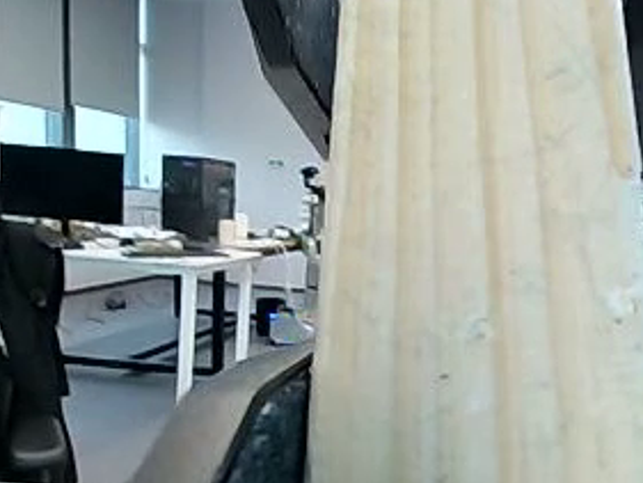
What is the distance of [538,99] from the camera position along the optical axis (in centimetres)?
8.3

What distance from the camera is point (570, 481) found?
6.4cm

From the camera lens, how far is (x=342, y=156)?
8.8cm

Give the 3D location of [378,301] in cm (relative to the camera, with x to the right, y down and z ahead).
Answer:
(0.6, 0.7, 7.7)

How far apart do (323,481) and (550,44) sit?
2.35 inches

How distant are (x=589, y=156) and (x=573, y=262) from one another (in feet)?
0.05

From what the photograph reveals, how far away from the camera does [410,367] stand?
73mm

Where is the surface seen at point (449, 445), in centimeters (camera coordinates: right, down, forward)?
(1.3, 2.1, 6.8)

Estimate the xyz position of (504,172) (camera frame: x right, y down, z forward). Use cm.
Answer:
(2.1, -0.8, 8.0)

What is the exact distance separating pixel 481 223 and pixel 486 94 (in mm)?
18

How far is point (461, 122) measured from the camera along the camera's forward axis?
84mm

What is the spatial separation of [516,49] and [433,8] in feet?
0.04

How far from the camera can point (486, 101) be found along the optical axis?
0.09 metres

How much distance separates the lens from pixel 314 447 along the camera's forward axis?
0.238ft

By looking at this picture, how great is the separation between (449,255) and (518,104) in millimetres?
22

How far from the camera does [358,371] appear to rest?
0.07 metres

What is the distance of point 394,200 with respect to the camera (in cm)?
8.2
